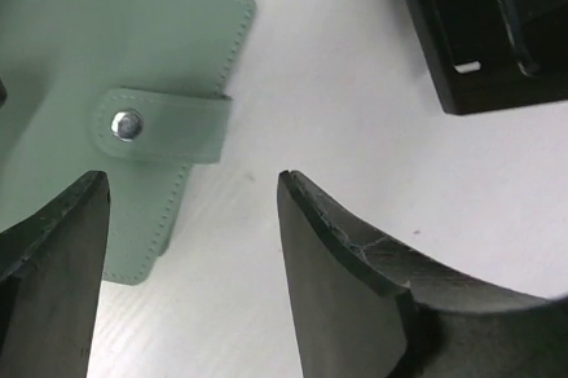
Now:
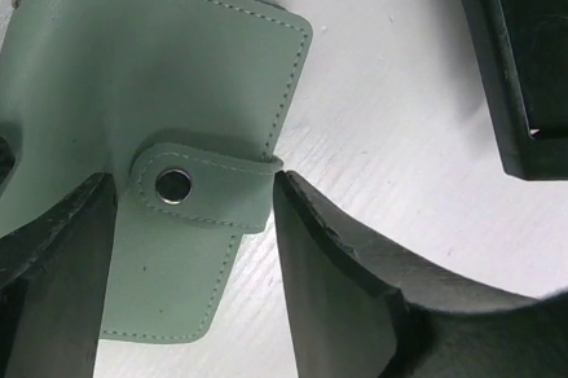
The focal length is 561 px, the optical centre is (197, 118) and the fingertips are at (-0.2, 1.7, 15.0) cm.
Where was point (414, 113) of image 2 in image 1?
[361, 63]
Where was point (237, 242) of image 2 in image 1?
[187, 173]
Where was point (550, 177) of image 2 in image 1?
[478, 111]
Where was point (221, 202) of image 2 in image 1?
[172, 137]
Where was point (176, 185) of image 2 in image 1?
[130, 125]
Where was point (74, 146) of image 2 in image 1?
[49, 85]
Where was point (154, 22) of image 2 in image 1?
out of view
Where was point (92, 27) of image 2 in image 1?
out of view
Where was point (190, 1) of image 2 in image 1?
out of view
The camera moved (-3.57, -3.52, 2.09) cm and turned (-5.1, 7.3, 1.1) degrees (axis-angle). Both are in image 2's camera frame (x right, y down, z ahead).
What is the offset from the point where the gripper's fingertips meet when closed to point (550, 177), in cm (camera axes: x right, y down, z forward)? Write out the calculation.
Same point in image 1: (478, 111)
Lens distortion: small
Corrected for the turn = (478, 111) rotated by (5.1, -7.3, -1.1) degrees = (394, 58)
Shift in x = 394 − 550 = -156 px
Pixels from centre = 394 − 197 = 197 px
Depth = (focal length × move right − pixels from centre × move ahead) ÷ shift = (561 × (-3.57) − 197 × 2.09) ÷ (-156) = (-2002.77 − 411.73) ÷ (-156) = -2414.5 ÷ (-156) = 15.5 cm
Right of the camera = (x − centre x) × depth ÷ focal length = (550 − 197) × 15.5 ÷ 561 = 9.8 cm
Down from the camera = (y − centre y) × depth ÷ focal length = (177 − 118) × 15.5 ÷ 561 = 1.6 cm
Offset = (right, down, depth) − fingertips = (9.8, 1.6, 15.5) − (-0.2, 1.7, 15.0) = (10.0, -0.1, 0.5) cm
Between the fingers? no
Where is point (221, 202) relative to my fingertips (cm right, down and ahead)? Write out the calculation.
Same point in image 1: (172, 137)
Lens distortion: small
Corrected for the turn = (172, 137) rotated by (5.1, -7.3, -1.1) degrees = (99, 88)
Shift in x = 99 − 221 = -122 px
Pixels from centre = 99 − 197 = -98 px
Depth = (focal length × move right − pixels from centre × move ahead) ÷ shift = (561 × (-3.57) − (-98) × 2.09) ÷ (-122) = (-2002.77 − (-204.82)) ÷ (-122) = -1797.95 ÷ (-122) = 14.7 cm
Right of the camera = (x − centre x) × depth ÷ focal length = (221 − 197) × 14.7 ÷ 561 = 0.6 cm
Down from the camera = (y − centre y) × depth ÷ focal length = (202 − 118) × 14.7 ÷ 561 = 2.2 cm
Offset = (right, down, depth) − fingertips = (0.6, 2.2, 14.7) − (-0.2, 1.7, 15.0) = (0.8, 0.5, -0.3) cm
Between the fingers? yes
